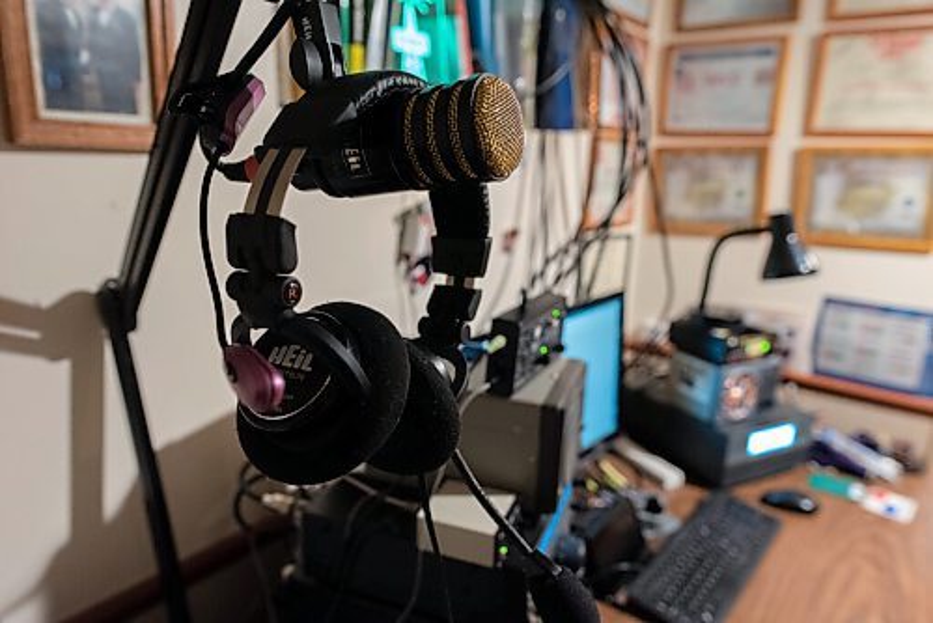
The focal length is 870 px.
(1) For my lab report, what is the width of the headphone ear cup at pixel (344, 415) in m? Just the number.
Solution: 0.09
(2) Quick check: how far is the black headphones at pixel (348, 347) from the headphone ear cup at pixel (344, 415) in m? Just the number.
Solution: 0.04
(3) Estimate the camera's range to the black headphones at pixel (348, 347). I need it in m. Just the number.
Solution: 0.50
